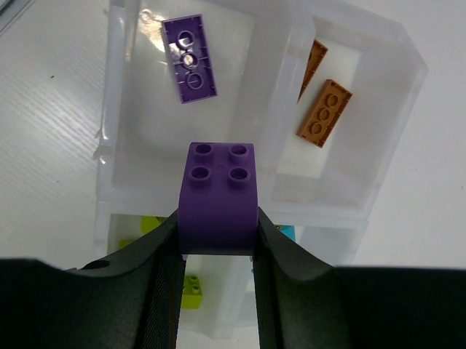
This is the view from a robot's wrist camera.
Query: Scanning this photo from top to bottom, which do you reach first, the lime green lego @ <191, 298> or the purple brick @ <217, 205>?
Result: the purple brick
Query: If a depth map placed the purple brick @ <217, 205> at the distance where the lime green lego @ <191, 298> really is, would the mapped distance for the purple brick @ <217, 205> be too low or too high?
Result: too high
